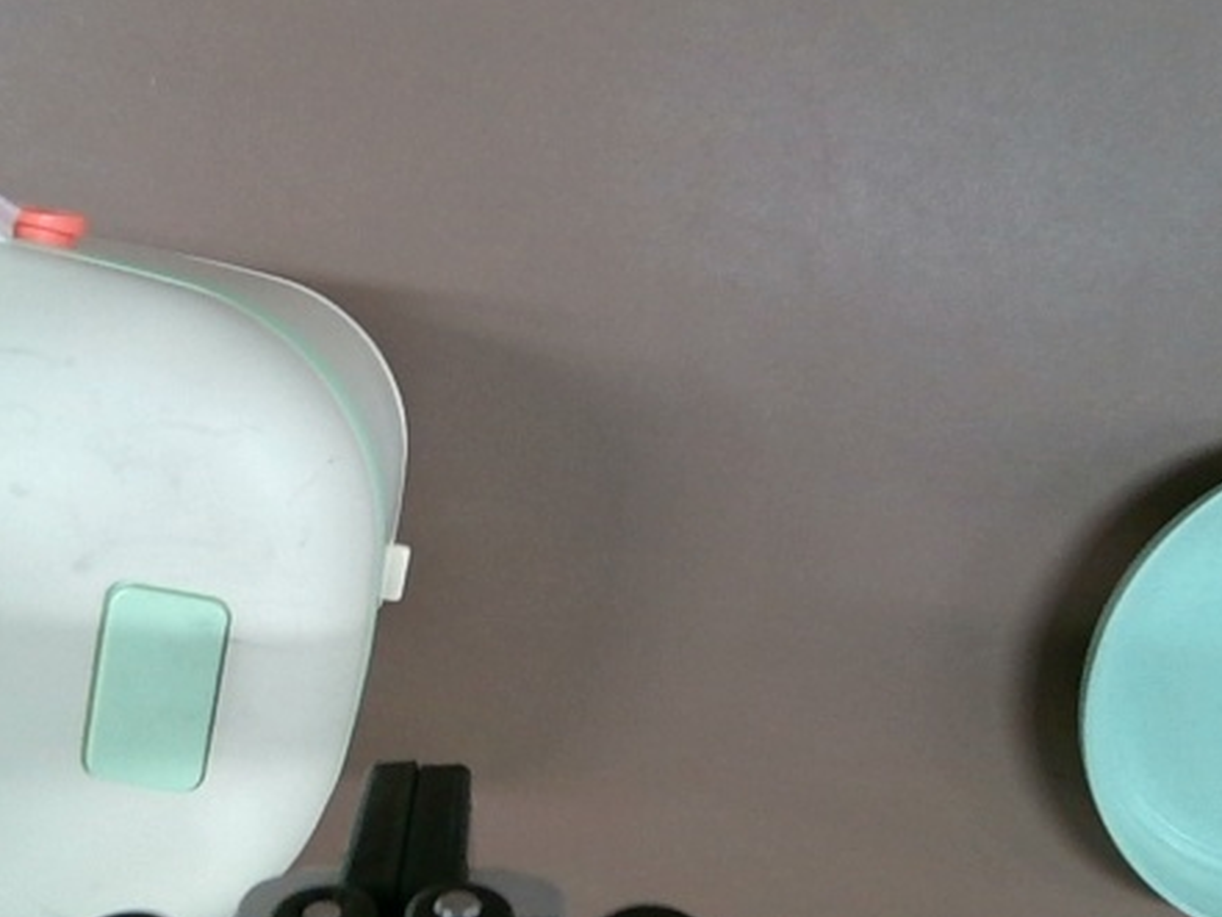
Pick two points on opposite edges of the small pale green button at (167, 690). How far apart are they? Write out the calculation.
True size ~ 2.5 cm
Edge pixels: (95, 678), (215, 698)
Size in pixels = sqrt((215 - 95)**2 + (698 - 678)**2) = 122 px
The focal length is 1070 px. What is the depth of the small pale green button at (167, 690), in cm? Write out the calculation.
Depth = focal length * true size / size in pixels = 1070 * 2.5 / 122 = 21.9 cm
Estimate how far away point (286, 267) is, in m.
0.387
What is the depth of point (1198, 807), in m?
0.409
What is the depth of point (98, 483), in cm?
21.1
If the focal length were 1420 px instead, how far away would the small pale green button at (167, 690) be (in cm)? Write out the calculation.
Depth = focal length * true size / size in pixels = 1420 * 2.5 / 122 = 29.1 cm
